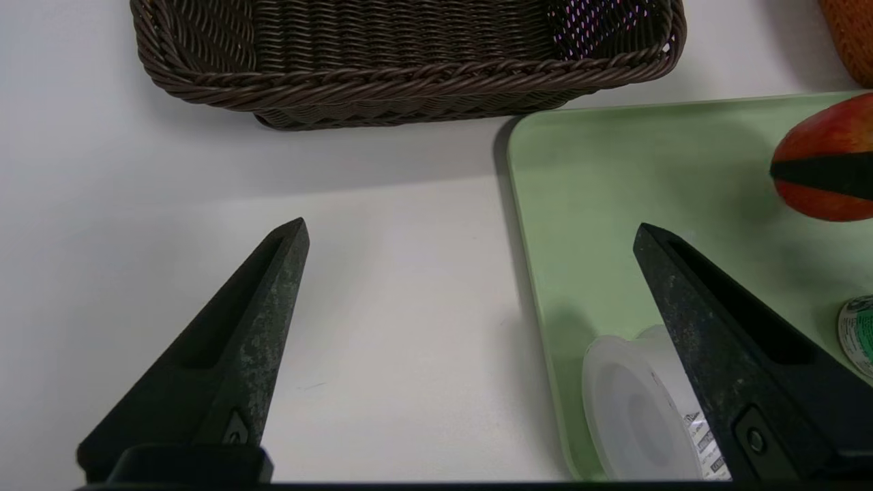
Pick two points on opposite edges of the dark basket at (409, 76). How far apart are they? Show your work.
True size: about 28.5 cm
Edges: (143, 65), (675, 65)
Size in pixels = 675 - 143 = 532 px
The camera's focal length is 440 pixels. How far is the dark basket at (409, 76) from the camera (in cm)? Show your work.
Distance = focal length * true size / size in pixels = 440 * 28.5 / 532 = 23.6 cm
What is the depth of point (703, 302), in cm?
9.0
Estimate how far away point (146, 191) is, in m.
0.295
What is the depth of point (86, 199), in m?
0.290
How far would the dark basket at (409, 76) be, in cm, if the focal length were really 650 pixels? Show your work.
Distance = focal length * true size / size in pixels = 650 * 28.5 / 532 = 34.8 cm
